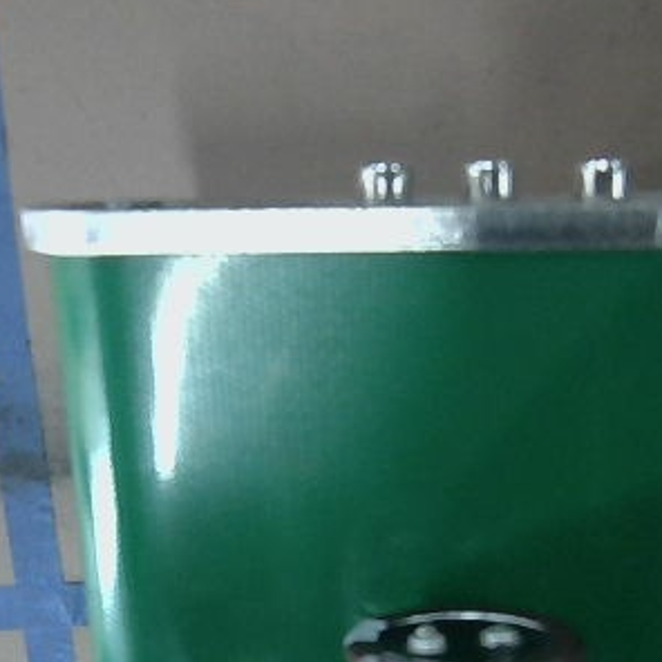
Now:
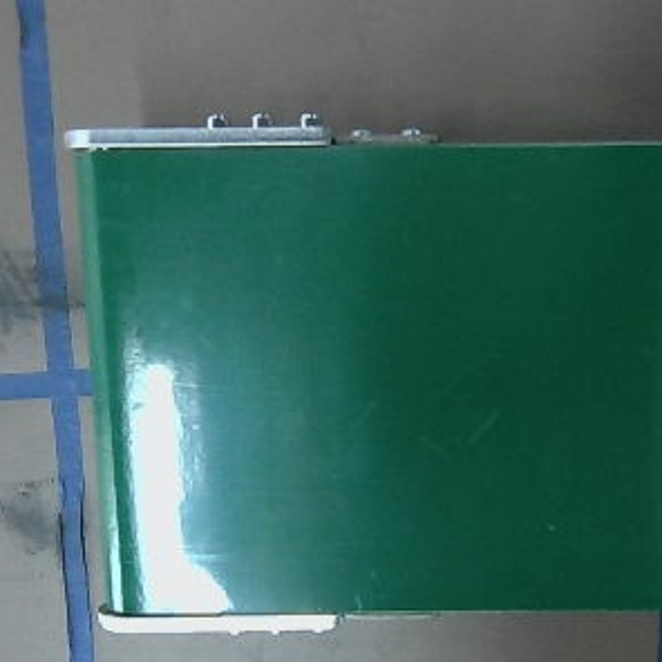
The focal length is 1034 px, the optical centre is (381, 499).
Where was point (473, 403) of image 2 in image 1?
out of view
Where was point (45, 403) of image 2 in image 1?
[14, 638]
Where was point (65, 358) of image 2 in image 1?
[48, 564]
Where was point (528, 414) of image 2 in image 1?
out of view
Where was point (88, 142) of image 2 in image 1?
[76, 238]
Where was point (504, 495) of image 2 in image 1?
out of view
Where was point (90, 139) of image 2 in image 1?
[81, 233]
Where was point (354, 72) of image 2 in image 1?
[611, 24]
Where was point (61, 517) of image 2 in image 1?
out of view
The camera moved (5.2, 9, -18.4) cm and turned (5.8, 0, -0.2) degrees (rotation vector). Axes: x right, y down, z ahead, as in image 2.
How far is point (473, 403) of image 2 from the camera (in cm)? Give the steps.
In image 1: out of view, so can't triangulate
Depth ≈ 33.8 cm
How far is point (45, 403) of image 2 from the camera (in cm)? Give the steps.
In image 1: (14, 638)
Lens distortion: small
Corrected for the turn = (14, 638) rotated by (-5.8, 0, 0.2) degrees = (6, 745)
Parallax in y = 745 - 403 = 342 px
Pixels from centre = 745 - 499 = 246 px
Depth = (focal length * move down - pixels from centre * move ahead) / parallax = (1034 * 9 - 246 * (-18.4)) / 342 = (9306 - (-4526.4)) / 342 = 13832.4 / 342 = 40.4 cm
